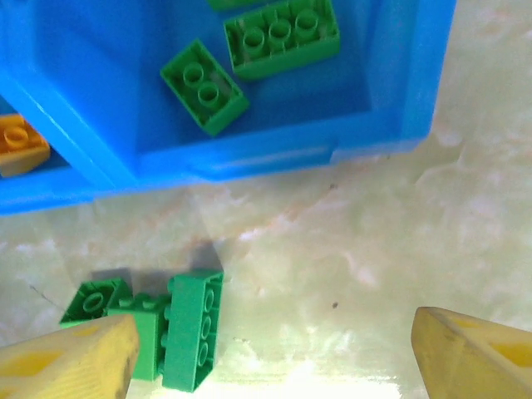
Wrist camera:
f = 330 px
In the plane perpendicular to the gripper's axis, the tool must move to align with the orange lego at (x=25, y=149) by 17.6 cm to the left and 0.9 cm up.
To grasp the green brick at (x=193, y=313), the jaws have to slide left.
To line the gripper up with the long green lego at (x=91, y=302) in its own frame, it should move 11.7 cm to the left and 7.7 cm down.
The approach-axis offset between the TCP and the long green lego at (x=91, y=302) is 9.3 cm.
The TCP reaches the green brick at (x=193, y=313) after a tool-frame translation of 4.4 cm to the left, 6.1 cm down and 6.8 cm forward.
